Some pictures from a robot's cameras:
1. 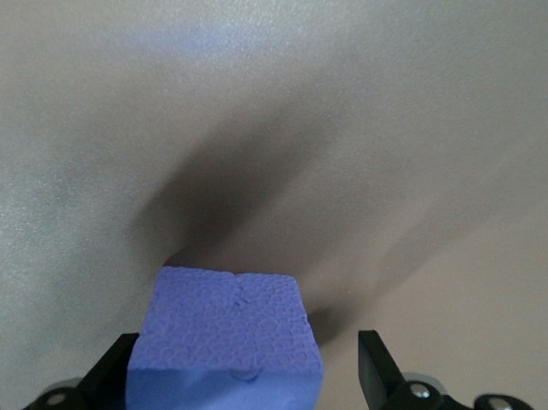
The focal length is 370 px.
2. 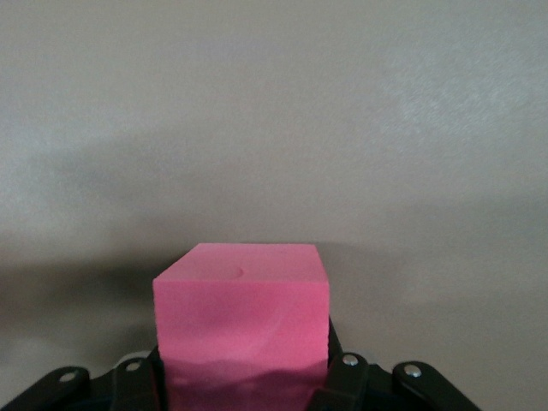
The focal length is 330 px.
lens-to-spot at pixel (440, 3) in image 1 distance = 0.13 meters
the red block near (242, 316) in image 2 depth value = 0.11 meters
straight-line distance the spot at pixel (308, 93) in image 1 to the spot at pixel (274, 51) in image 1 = 0.02 meters
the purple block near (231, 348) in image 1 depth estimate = 0.12 meters
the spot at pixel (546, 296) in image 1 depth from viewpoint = 0.19 meters
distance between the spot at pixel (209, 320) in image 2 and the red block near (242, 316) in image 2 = 0.01 meters
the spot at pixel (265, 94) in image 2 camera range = 0.20 meters
